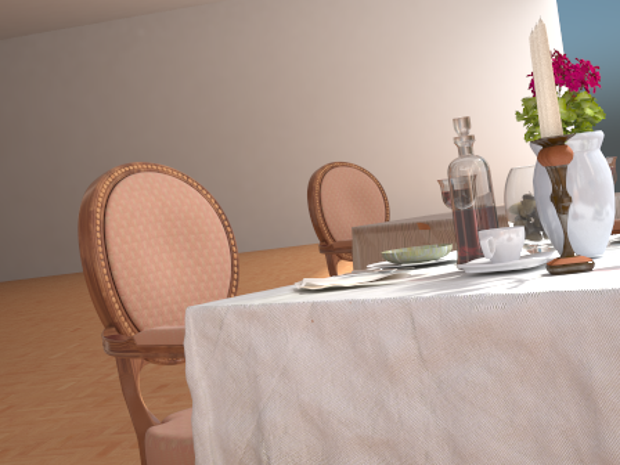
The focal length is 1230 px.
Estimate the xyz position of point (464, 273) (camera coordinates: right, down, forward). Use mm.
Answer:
(220, 58, 1822)

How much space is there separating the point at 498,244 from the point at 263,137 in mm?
17759

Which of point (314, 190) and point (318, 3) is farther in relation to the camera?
point (318, 3)

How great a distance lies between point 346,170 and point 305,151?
14282mm

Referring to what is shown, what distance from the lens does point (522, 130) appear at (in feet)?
62.0

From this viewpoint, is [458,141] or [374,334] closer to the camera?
[374,334]

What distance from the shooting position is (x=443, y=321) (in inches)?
60.0

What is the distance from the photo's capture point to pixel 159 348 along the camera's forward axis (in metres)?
2.11

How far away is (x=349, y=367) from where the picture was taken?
164 centimetres

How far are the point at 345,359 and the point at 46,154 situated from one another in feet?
61.6

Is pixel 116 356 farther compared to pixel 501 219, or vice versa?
pixel 501 219

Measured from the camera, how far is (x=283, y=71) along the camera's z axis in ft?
63.3

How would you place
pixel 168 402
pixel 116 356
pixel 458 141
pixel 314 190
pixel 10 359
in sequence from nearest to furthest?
1. pixel 458 141
2. pixel 116 356
3. pixel 314 190
4. pixel 168 402
5. pixel 10 359

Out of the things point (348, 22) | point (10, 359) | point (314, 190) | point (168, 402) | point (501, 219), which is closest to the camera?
point (501, 219)

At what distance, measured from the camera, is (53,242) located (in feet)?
65.3

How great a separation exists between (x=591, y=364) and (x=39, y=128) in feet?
62.8

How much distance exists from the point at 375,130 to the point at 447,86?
1.27m

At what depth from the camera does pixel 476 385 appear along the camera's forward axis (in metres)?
1.50

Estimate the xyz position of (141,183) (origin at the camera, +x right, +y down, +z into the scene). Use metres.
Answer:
(-0.34, -0.10, 2.45)

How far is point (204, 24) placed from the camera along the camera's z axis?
1943 cm

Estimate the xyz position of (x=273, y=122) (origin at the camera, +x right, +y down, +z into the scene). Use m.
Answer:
(-0.58, -1.73, 19.37)

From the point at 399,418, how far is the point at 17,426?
382cm

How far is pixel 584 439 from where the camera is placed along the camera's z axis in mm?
1429
